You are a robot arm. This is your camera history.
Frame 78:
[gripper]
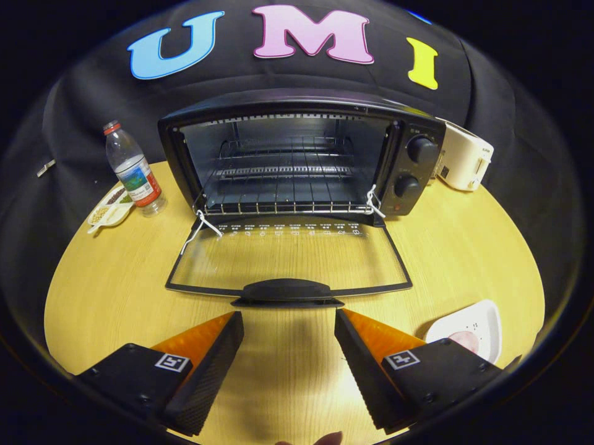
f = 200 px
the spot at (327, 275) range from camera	0.232 metres
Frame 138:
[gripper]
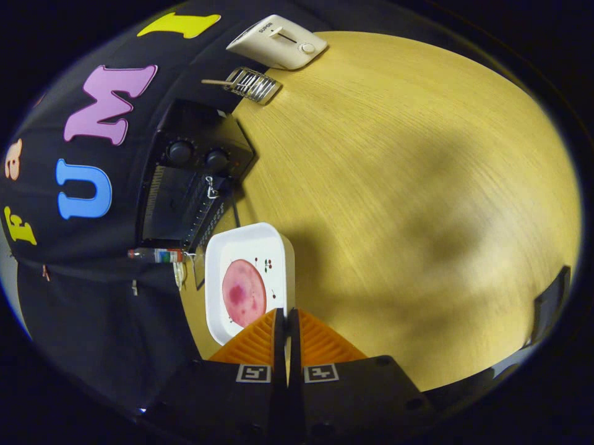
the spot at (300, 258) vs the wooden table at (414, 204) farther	the spot at (300, 258)
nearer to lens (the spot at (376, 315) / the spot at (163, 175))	the spot at (376, 315)
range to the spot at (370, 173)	0.195 metres
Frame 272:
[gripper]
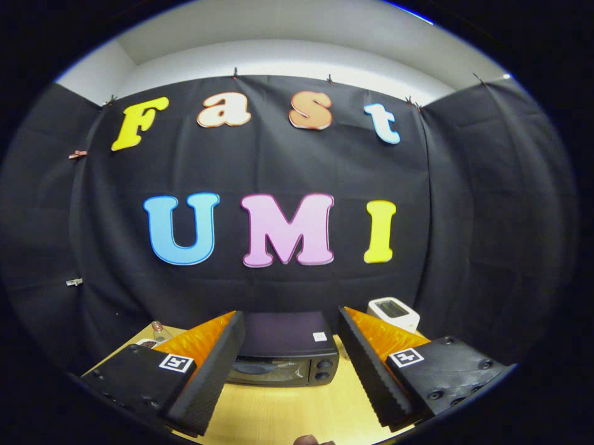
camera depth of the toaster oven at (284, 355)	0.336 metres
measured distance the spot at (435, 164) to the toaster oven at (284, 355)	1.198 metres
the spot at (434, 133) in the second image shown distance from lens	0.144 metres
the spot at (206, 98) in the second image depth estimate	0.495 metres
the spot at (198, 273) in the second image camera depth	0.506 metres
